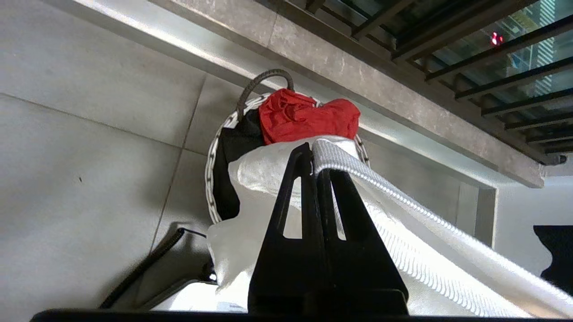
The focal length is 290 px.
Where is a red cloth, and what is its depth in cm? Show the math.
Location: (295, 121)
Edges: (259, 117), (359, 111)
Apparent size = sqrt((359 - 259)**2 + (117 - 111)**2) = 100 px
Actual size ~ 20.8 cm
Distance = focal length * actual size / apparent size = 290 * 20.8 / 100 = 60.3 cm
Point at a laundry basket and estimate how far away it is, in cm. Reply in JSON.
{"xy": [247, 105], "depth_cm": 57.8}
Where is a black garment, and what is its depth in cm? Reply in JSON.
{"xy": [239, 139], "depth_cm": 54.8}
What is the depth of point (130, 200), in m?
0.764
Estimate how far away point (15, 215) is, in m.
0.656
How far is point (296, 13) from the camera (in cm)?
68.1
